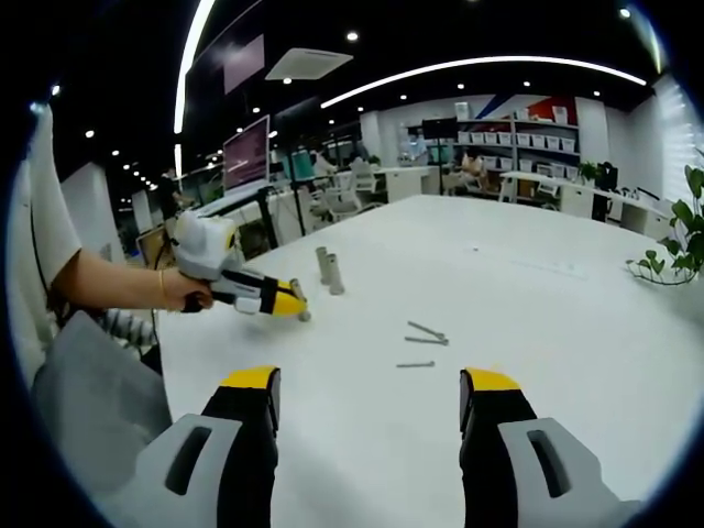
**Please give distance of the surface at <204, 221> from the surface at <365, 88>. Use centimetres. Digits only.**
544.2

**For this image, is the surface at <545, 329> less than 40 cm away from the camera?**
yes

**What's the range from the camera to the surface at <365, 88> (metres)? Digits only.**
3.999

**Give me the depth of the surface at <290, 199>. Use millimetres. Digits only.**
2133

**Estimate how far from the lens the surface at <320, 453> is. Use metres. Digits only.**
0.148

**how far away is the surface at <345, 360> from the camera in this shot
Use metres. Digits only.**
0.249

